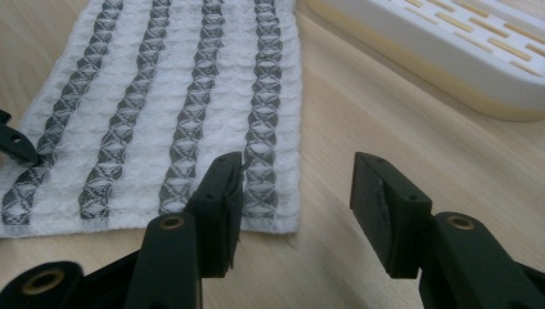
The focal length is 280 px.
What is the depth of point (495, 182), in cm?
12.3
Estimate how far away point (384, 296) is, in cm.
10.3
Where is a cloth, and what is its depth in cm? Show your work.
Pixel: (171, 92)
Edges: (22, 118), (298, 118)
Apparent size = 298 − 22 = 276 px
Actual size ≈ 13.8 cm
Distance = focal length × actual size / apparent size = 280 × 13.8 / 276 = 14.0 cm
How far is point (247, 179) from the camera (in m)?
0.12
